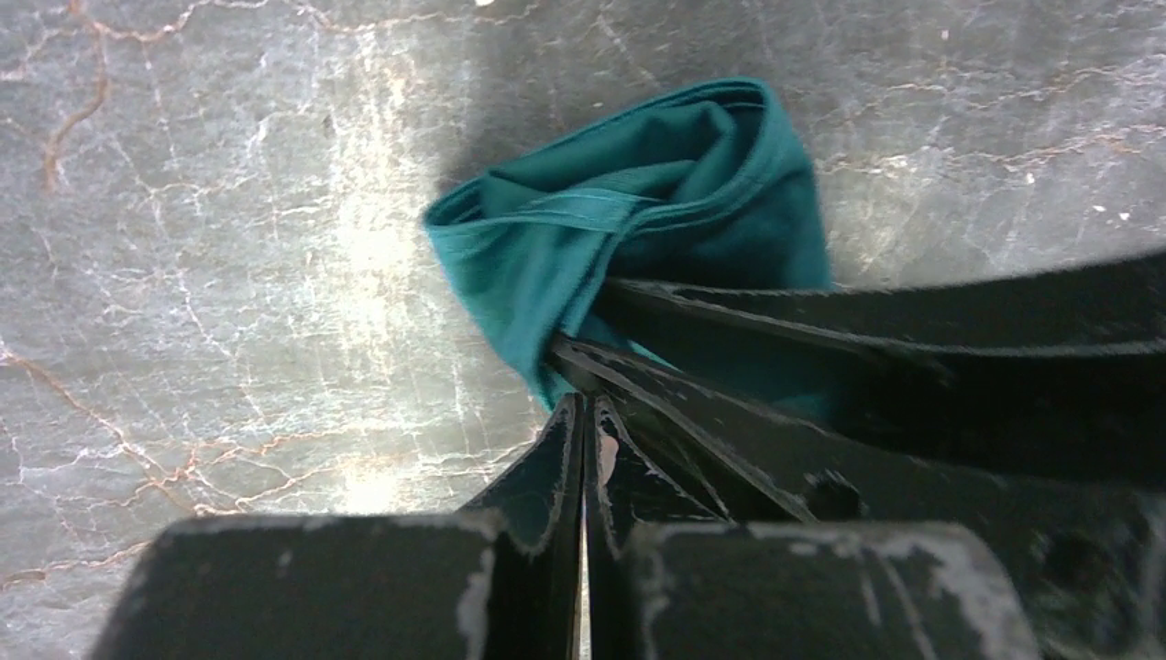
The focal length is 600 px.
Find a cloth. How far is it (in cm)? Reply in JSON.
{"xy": [670, 195], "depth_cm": 14.4}
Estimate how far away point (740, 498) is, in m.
0.113
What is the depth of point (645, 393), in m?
0.129
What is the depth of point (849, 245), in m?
0.174
